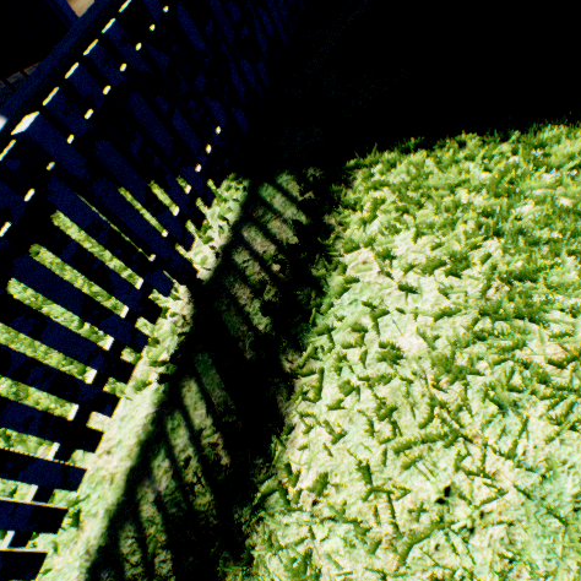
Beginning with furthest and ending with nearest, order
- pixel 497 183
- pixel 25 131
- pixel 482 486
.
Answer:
pixel 497 183
pixel 25 131
pixel 482 486

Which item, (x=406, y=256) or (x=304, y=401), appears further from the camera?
(x=406, y=256)

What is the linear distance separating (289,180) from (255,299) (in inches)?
41.4

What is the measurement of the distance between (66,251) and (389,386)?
5.75 ft

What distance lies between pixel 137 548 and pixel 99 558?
25 cm

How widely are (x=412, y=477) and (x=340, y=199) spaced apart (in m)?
1.69

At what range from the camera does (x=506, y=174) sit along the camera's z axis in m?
2.24

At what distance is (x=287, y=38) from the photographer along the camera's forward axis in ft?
12.9

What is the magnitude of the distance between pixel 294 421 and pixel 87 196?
1.68 meters

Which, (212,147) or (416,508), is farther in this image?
(212,147)

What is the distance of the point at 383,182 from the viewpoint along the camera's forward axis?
2.57 m

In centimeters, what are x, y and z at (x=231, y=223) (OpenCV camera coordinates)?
(-47, -52, 304)

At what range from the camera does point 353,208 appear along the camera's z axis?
2572 mm

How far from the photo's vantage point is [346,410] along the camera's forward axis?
1.82 meters

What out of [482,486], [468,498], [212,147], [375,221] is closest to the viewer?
[468,498]

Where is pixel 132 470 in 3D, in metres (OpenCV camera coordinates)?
(-0.92, 1.04, 2.21)

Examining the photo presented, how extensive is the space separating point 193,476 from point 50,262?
2814 mm

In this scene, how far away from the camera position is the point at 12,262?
175cm

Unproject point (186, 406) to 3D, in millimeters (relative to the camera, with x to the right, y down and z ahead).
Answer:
(-623, 693, 2296)

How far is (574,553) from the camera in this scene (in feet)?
4.52

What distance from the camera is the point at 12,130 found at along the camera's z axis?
174 inches

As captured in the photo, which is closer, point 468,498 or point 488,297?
point 468,498

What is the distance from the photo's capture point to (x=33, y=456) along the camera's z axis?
1856 millimetres
